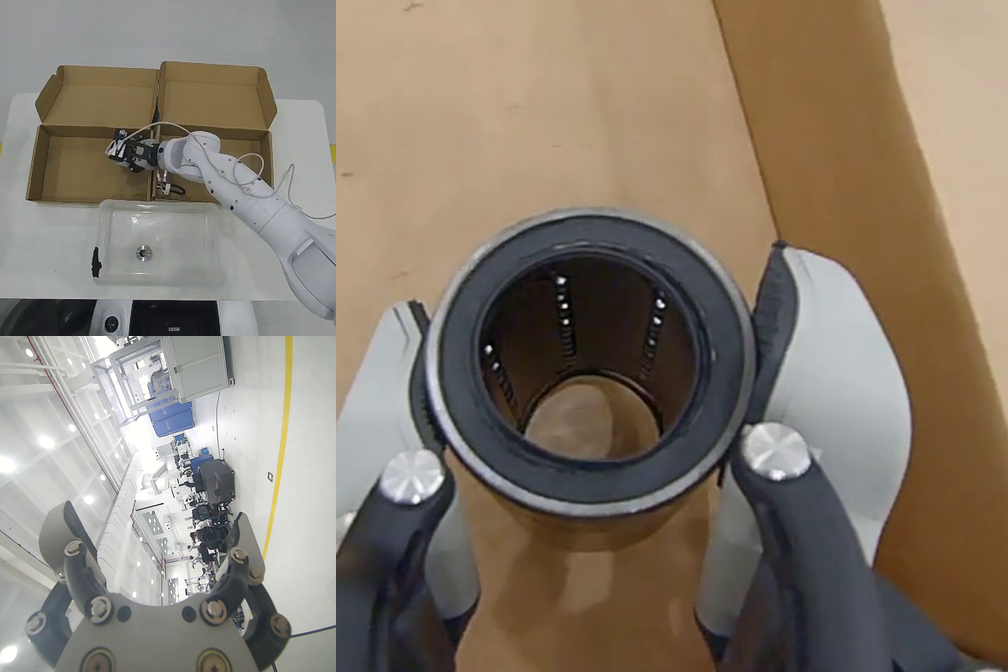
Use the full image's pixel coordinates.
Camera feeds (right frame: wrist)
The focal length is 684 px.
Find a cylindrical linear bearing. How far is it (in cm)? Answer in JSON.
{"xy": [584, 478], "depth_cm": 10.3}
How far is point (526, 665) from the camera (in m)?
0.170
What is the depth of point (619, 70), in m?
0.208
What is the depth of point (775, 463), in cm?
8.8
